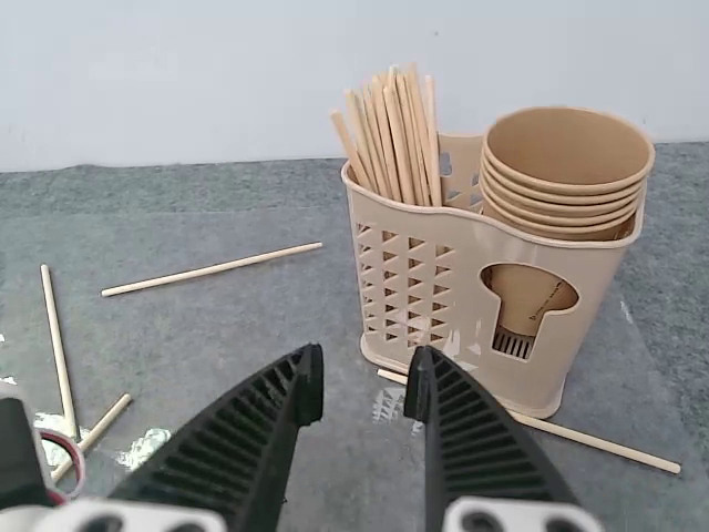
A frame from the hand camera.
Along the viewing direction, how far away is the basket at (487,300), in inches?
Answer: About 10.7 in.
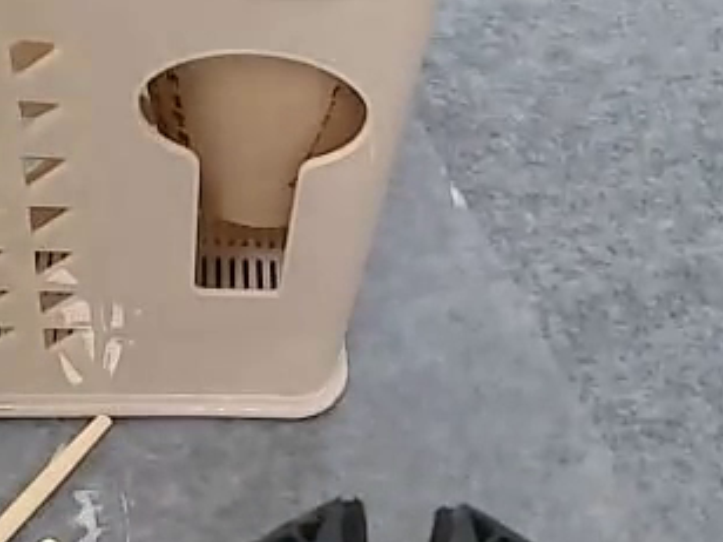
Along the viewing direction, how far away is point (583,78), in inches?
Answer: About 18.7 in.
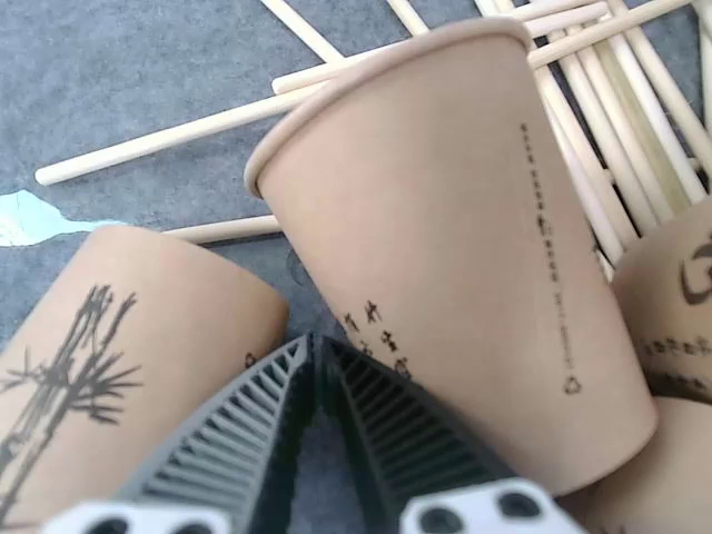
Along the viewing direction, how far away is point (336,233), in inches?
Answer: About 4.2 in.
